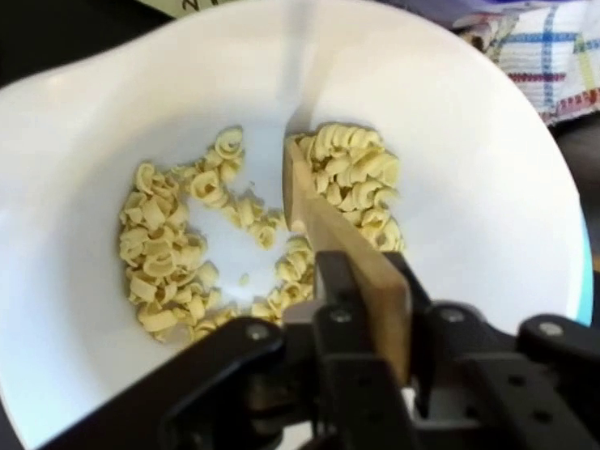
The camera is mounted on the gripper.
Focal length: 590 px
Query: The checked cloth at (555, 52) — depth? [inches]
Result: 18.2 in
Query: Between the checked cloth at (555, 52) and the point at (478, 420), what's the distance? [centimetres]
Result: 42.9 cm
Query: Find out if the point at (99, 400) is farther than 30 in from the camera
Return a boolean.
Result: False
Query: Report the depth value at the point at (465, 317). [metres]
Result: 0.131 m
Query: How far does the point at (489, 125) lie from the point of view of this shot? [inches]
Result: 12.1 in
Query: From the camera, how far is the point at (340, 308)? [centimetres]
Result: 13.2 cm
